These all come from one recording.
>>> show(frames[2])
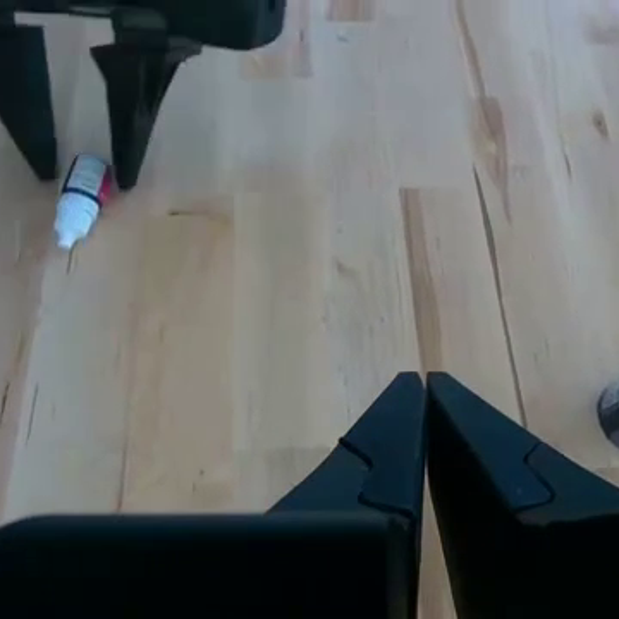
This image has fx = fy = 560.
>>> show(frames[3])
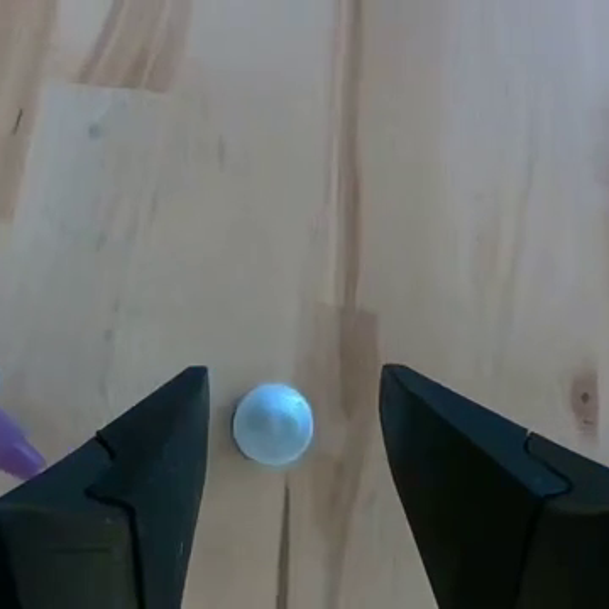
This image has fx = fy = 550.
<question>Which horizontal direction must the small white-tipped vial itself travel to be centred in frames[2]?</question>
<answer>right</answer>
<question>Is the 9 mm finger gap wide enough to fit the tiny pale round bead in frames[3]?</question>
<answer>no</answer>
